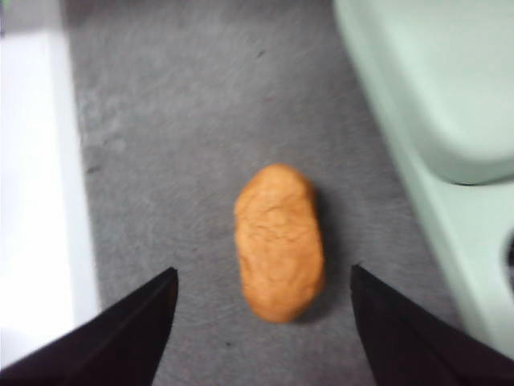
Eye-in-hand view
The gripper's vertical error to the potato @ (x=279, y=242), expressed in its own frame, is 1 inch down.
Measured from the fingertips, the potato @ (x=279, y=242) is 3 inches away.
